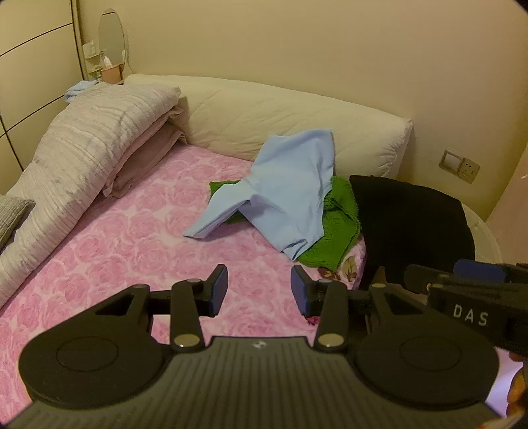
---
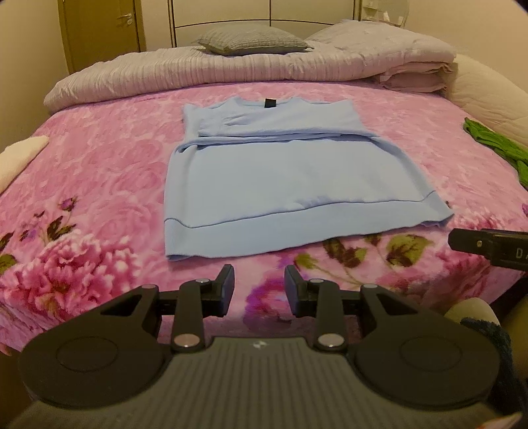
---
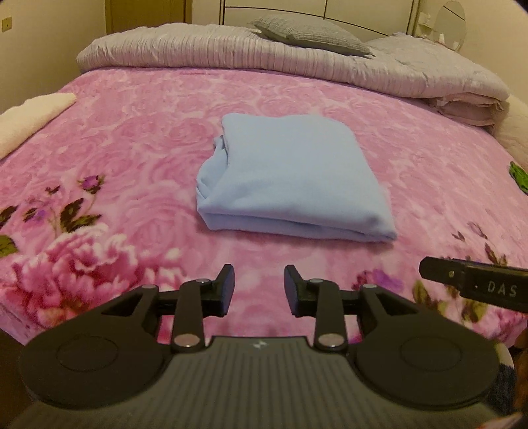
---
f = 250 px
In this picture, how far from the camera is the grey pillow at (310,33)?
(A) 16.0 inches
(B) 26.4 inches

(B) 26.4 inches

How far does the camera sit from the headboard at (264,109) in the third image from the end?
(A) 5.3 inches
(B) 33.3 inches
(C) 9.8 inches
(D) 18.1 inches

(B) 33.3 inches

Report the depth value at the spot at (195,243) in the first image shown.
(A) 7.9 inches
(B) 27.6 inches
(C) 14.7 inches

(B) 27.6 inches

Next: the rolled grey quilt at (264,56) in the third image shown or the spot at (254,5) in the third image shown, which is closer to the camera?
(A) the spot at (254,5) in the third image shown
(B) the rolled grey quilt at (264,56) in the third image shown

(B) the rolled grey quilt at (264,56) in the third image shown

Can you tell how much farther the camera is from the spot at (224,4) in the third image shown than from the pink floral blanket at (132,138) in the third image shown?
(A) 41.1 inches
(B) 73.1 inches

(A) 41.1 inches

